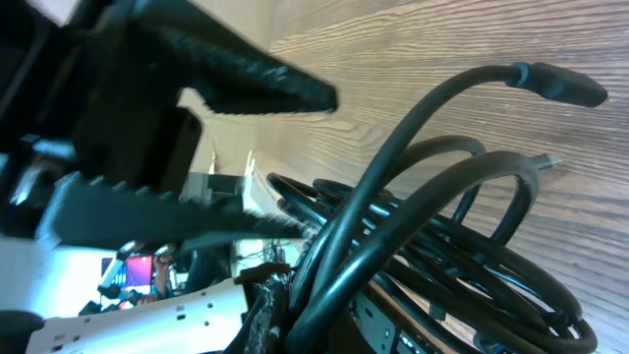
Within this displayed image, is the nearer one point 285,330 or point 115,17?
point 285,330

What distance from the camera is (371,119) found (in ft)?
1.477

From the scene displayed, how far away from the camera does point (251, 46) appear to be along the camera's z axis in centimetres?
12.0

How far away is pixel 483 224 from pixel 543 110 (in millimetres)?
110

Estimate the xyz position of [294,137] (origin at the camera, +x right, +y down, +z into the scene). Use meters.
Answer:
(-0.037, -0.081, 0.680)

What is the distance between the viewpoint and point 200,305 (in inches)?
13.14

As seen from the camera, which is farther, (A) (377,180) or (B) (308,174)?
(B) (308,174)

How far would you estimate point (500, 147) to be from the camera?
28.5cm

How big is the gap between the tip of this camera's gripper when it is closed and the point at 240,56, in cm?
8.7

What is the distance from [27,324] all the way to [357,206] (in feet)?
1.244

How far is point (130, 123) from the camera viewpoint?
12.3 centimetres

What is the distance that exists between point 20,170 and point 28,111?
0.019 meters

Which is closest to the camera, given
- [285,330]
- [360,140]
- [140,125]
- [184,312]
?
[285,330]

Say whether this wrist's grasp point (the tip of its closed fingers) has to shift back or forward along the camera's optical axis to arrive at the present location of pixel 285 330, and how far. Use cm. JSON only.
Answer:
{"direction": "back", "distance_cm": 3.1}

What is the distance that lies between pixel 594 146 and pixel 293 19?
2.137 feet

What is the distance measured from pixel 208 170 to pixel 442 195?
0.885m

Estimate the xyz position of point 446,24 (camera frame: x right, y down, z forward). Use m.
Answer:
(0.147, -0.165, 0.345)

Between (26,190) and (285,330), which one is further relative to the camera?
(26,190)

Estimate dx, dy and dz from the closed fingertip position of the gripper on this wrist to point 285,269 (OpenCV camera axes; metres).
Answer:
(-0.031, 0.076, 0.280)

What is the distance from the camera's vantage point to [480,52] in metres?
0.308

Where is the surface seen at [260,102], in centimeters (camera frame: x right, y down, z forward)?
(-2.4, -3.4, 14.9)

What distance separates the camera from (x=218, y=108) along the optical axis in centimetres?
16.5

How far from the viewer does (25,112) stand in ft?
0.333

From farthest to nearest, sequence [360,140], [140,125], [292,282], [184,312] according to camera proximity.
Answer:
[360,140]
[184,312]
[140,125]
[292,282]

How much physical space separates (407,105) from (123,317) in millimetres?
387

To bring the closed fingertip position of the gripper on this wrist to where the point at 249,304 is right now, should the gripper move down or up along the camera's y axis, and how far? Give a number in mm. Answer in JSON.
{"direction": "down", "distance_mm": 105}

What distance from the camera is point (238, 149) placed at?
2.992 feet
